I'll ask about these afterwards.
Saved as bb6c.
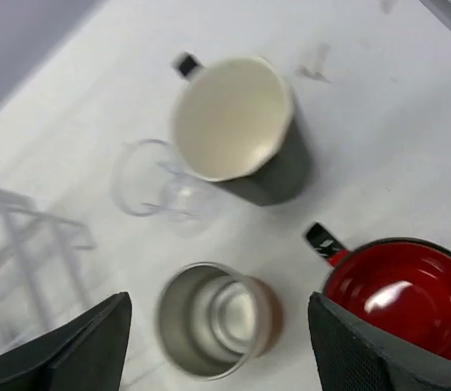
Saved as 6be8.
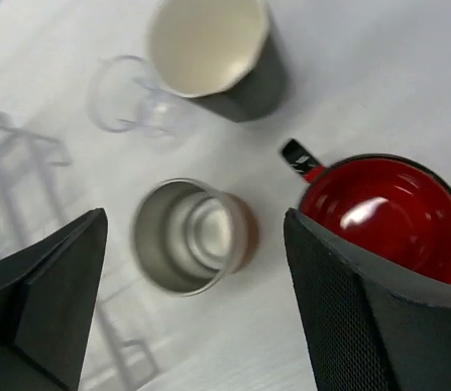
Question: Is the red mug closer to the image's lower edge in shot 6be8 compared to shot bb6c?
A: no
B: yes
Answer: A

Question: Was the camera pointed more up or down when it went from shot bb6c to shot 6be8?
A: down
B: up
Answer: A

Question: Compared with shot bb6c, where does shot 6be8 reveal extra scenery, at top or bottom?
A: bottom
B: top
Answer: A

